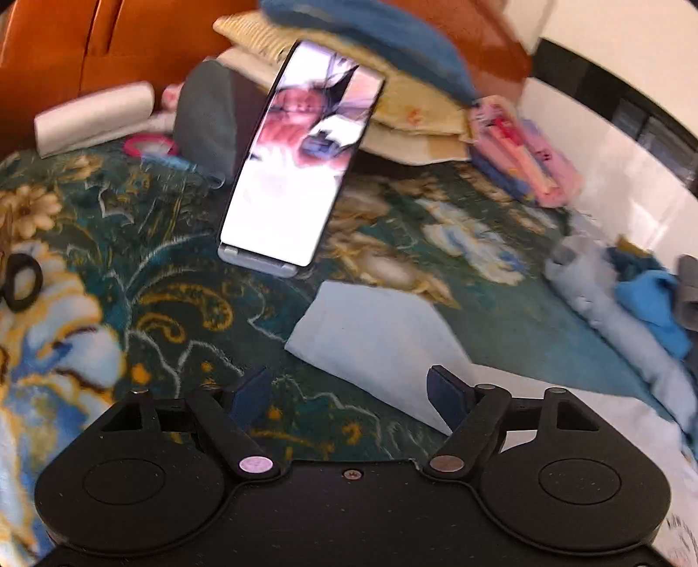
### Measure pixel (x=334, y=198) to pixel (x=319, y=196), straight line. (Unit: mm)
11 millimeters

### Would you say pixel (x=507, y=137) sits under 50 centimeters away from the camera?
no

